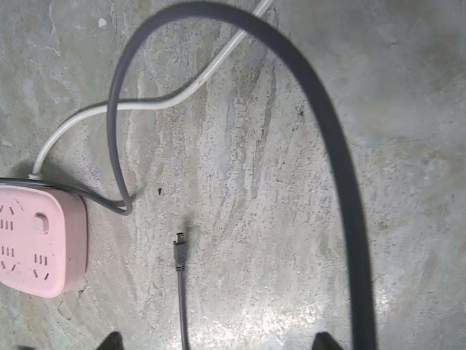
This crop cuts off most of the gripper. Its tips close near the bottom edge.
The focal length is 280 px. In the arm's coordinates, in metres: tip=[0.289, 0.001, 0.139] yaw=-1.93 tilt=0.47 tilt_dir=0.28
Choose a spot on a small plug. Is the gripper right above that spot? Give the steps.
Small plug: at (179, 247)
Going straight down, the gripper lands at: (264, 242)
Error right in the picture ≈ -0.075 m
Error up in the picture ≈ -0.010 m
Picture right, in the arm's axes = (cos(yaw), sin(yaw)) = (cos(-1.93), sin(-1.93)) = (-0.352, -0.936)
Picture up, in the arm's axes = (-sin(yaw), cos(yaw)) = (0.936, -0.352)
Move = error right · picture right + error up · picture up = -0.075 · (-0.352, -0.936) + (-0.010) · (0.936, -0.352) = (0.017, 0.074) m
New position = tip + move = (0.289, 0.001) + (0.017, 0.074) = (0.306, 0.075) m
Length of the move = √(0.017² + 0.074²) = 0.076 m
Lined up (within 0.02 m)? 0.076 ≥ 0.02, so no
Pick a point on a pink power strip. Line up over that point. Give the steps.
Pink power strip: at (37, 240)
Going straight down, the gripper lands at: (264, 242)
Error right in the picture ≈ -0.209 m
Error up in the picture ≈ -0.009 m
Picture right, in the arm's axes = (cos(yaw), sin(yaw)) = (cos(-1.93), sin(-1.93)) = (-0.352, -0.936)
Picture up, in the arm's axes = (-sin(yaw), cos(yaw)) = (0.936, -0.352)
Move = error right · picture right + error up · picture up = -0.209 · (-0.352, -0.936) + (-0.009) · (0.936, -0.352) = (0.065, 0.199) m
New position = tip + move = (0.289, 0.001) + (0.065, 0.199) = (0.354, 0.200) m
Length of the move = √(0.065² + 0.199²) = 0.209 m
Lined up to begin with (within 0.02 m)? 0.209 ≥ 0.02, so no
